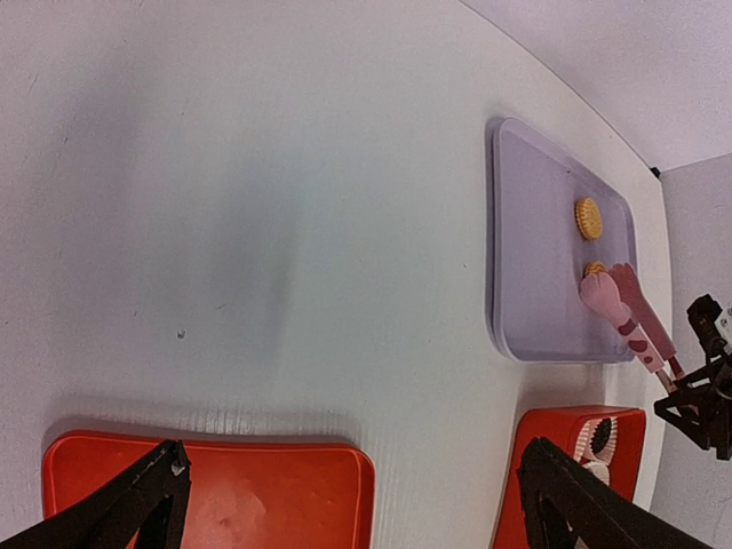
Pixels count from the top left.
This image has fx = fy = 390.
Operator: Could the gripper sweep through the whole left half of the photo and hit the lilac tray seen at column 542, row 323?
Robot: no
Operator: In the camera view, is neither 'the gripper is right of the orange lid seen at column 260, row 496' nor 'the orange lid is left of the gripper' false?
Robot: yes
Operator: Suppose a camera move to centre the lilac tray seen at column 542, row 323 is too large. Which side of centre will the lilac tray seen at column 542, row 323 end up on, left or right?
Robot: left
